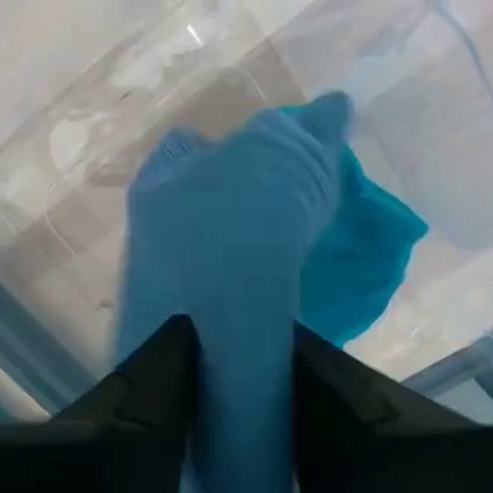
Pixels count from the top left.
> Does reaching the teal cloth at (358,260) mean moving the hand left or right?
right
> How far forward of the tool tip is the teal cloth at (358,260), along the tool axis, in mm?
82 millimeters
